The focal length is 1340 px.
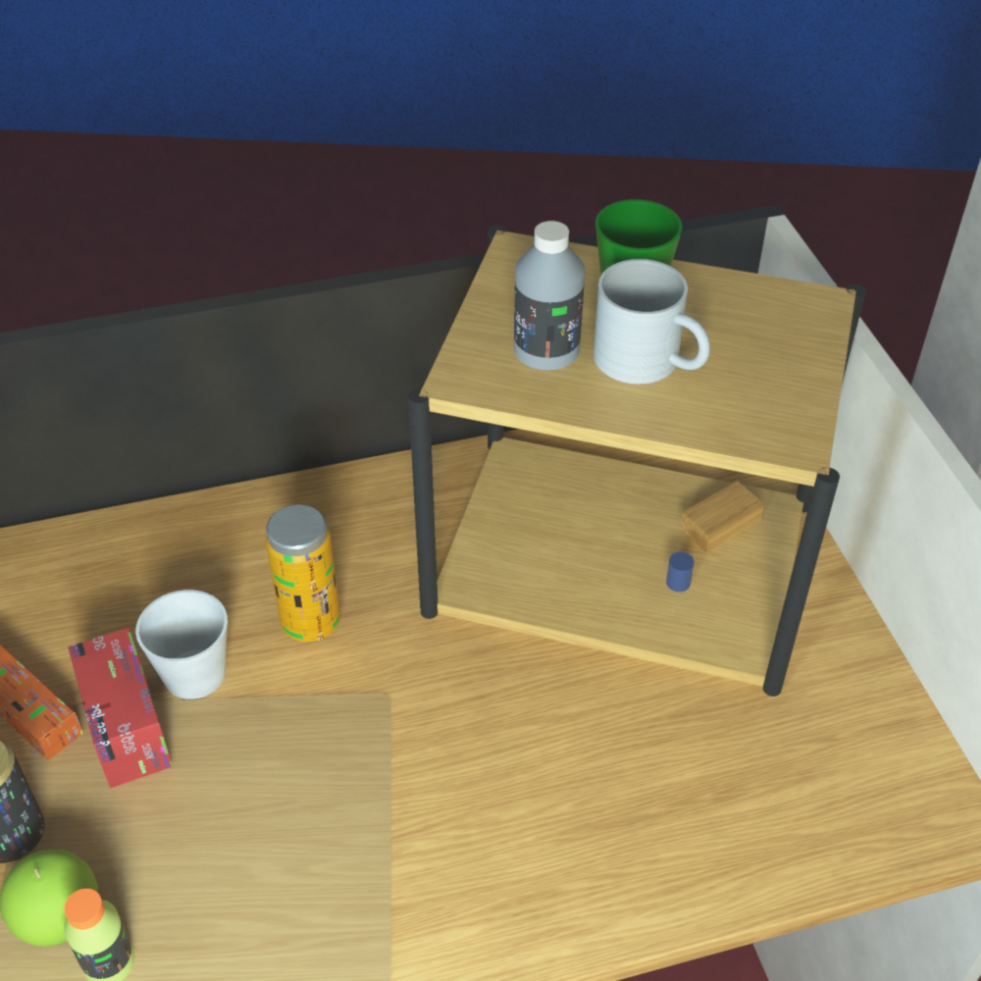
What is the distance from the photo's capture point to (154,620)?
4.472 feet

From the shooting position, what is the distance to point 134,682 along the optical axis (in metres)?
1.294

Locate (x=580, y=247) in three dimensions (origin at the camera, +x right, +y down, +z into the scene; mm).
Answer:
(93, -251, 1384)

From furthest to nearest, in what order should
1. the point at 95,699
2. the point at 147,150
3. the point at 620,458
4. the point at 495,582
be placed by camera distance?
the point at 147,150, the point at 620,458, the point at 495,582, the point at 95,699

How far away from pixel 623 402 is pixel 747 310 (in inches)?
7.36

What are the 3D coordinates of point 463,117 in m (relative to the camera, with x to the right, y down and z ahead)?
(-0.073, -1.004, 3.603)

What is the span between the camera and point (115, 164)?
3618 millimetres

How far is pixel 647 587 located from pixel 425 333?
1.244 ft

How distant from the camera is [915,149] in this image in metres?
3.573

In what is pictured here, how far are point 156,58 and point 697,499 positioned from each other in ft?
8.412

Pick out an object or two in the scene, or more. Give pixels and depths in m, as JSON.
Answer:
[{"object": "bottle", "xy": [97, 937], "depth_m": 1.111}, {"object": "mug", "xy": [644, 335], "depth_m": 1.196}]

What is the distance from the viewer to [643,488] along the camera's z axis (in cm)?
156.2

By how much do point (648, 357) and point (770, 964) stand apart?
1210 mm

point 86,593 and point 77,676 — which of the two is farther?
point 86,593

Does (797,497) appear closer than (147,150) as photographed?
Yes

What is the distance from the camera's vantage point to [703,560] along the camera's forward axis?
1485 mm

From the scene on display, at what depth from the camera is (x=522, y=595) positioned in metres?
1.449

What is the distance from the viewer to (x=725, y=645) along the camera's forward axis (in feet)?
4.604
